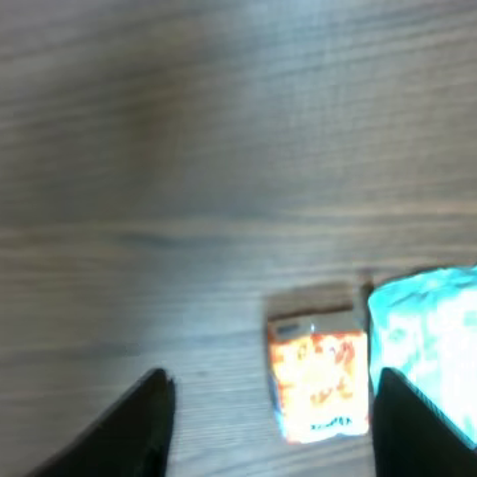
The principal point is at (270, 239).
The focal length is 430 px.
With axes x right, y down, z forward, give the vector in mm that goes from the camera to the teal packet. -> 93, 36, 234
